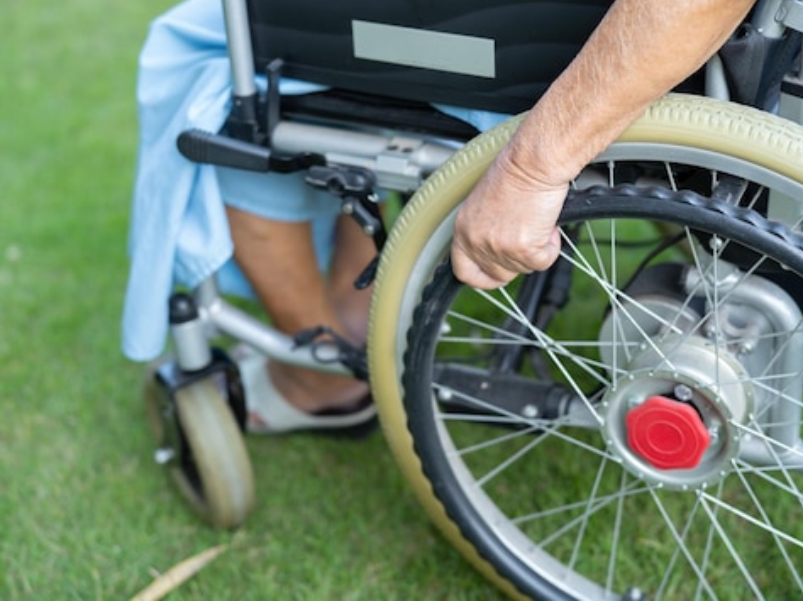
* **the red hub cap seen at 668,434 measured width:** 0.07 m.
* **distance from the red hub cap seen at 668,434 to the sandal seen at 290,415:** 0.55 m.
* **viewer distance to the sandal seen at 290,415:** 1.96 m.
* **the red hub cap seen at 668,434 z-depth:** 1.56 m.
